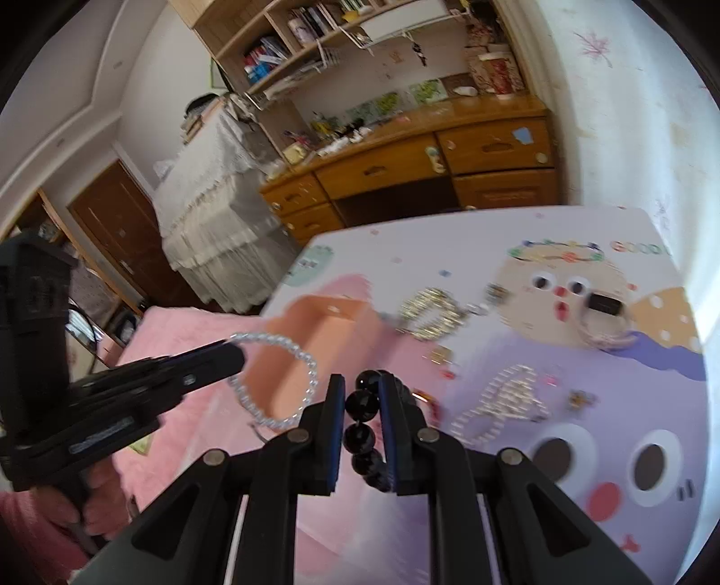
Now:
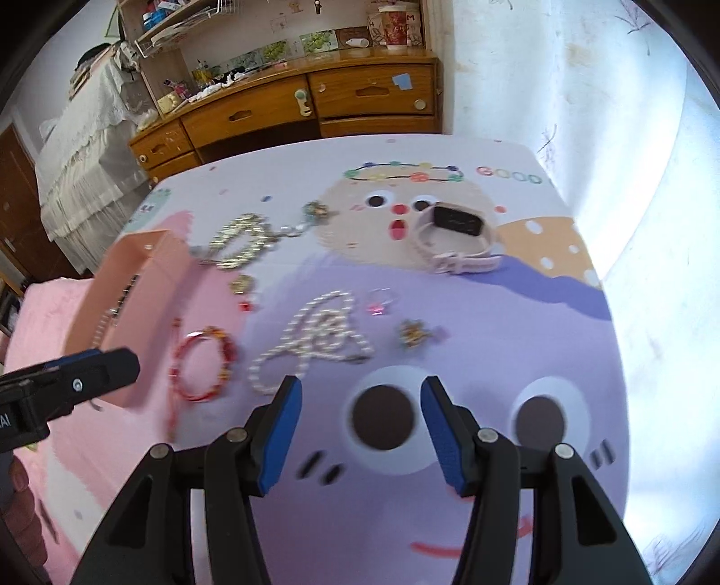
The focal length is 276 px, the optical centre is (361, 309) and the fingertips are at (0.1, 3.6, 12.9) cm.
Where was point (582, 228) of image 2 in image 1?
[690, 296]
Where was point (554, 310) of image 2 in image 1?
[668, 377]
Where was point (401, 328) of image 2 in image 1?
[569, 396]
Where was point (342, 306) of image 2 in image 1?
[526, 378]
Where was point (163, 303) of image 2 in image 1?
[359, 363]
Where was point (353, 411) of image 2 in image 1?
[533, 457]
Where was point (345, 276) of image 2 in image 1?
[526, 353]
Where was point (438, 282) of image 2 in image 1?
[591, 357]
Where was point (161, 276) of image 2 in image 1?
[359, 341]
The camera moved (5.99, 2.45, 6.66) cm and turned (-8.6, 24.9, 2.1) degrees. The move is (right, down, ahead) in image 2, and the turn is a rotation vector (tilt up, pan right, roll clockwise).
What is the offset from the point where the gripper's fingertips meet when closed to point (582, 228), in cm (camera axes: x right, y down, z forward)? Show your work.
Match in image 1: (690, 296)
Lens distortion: too large to triangulate
Depth by eye ~ 20.2 cm
Right of the camera ~ 22.3 cm
Down from the camera ~ -8.2 cm
Offset = (right, down, depth) - fingertips = (22.3, -8.2, 20.2) - (0.1, 3.6, 12.9) = (22.2, -11.8, 7.3) cm
Between the fingers? no
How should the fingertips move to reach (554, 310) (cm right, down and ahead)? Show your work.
Match in image 1: (668, 377)
Lens distortion: too large to triangulate
Depth by eye ~ 17.0 cm
Right of the camera ~ 14.5 cm
Down from the camera ~ 0.1 cm
Offset = (right, down, depth) - fingertips = (14.5, 0.1, 17.0) - (0.1, 3.6, 12.9) = (14.4, -3.5, 4.1) cm
Between the fingers? no
